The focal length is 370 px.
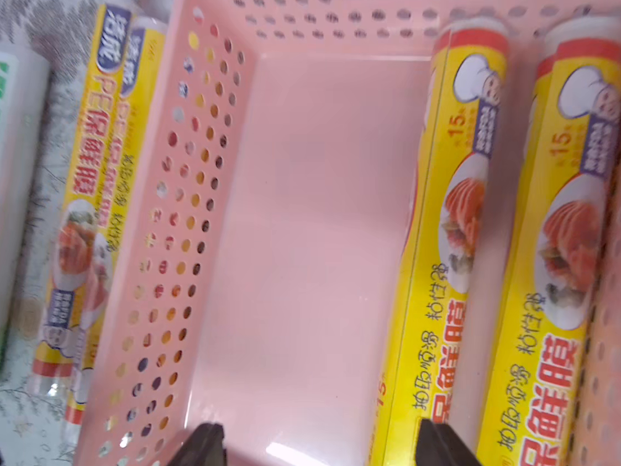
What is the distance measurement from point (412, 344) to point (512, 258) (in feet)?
0.21

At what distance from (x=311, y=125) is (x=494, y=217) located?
5.43 inches

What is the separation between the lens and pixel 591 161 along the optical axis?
173 millimetres

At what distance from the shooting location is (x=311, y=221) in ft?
0.87

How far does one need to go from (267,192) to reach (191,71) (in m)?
0.09

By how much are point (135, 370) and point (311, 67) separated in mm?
230

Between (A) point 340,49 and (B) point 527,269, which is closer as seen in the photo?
(B) point 527,269

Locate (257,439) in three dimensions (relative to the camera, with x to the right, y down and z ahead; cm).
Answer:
(-3.7, 13.6, 26.1)

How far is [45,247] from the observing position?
36.6cm

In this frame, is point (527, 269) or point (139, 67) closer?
point (527, 269)

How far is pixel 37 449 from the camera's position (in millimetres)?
338

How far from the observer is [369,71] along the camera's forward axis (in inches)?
10.37

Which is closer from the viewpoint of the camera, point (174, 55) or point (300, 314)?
point (174, 55)

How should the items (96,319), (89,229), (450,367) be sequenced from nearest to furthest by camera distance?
(450,367) → (96,319) → (89,229)

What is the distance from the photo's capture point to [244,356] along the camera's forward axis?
272 mm

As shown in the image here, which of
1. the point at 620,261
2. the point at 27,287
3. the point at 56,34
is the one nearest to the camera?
the point at 620,261

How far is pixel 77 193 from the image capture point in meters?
0.30

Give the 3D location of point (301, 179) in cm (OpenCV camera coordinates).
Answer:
(-0.6, -3.6, 27.3)

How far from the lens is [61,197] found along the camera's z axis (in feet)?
1.20

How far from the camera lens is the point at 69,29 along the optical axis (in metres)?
0.39

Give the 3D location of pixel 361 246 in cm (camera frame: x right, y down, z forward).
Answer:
(3.4, 0.9, 25.1)

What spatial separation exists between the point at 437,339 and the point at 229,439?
170 mm
